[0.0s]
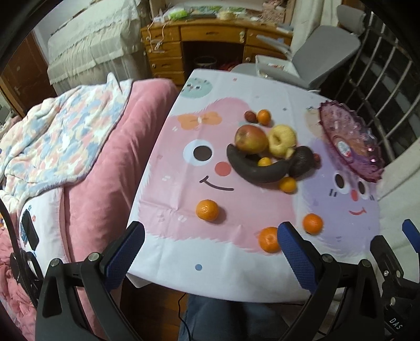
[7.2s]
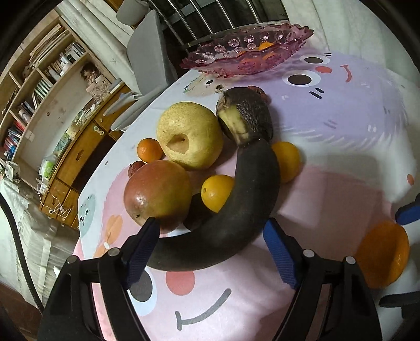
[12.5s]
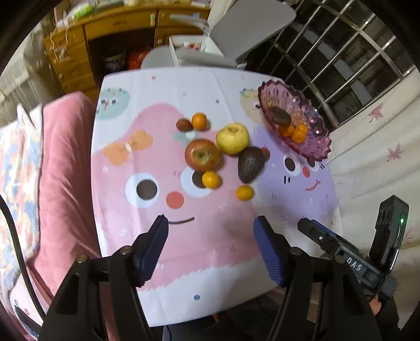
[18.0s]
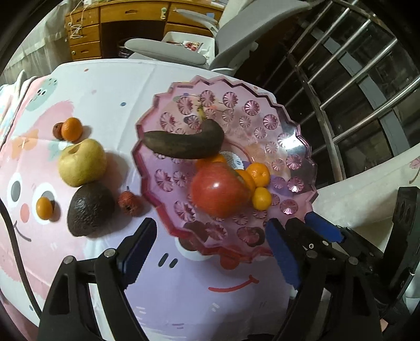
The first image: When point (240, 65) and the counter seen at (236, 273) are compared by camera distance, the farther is point (240, 65).
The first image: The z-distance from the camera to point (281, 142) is 29.8 cm.
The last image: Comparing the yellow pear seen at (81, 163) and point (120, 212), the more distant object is point (120, 212).
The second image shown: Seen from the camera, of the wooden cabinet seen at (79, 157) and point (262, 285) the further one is the wooden cabinet seen at (79, 157).
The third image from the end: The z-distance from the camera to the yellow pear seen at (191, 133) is 13.7 cm.
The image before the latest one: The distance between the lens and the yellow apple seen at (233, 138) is 30.6 cm.
